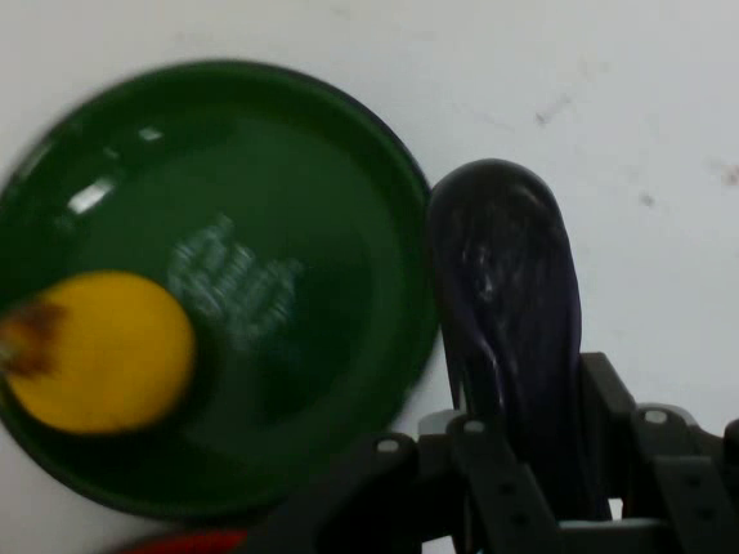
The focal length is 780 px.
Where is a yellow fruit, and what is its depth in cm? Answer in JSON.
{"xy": [102, 351], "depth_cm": 31.1}
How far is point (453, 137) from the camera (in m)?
0.395
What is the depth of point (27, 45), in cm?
40.0
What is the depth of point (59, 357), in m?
0.303
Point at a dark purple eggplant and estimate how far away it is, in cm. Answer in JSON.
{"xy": [505, 309], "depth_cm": 18.3}
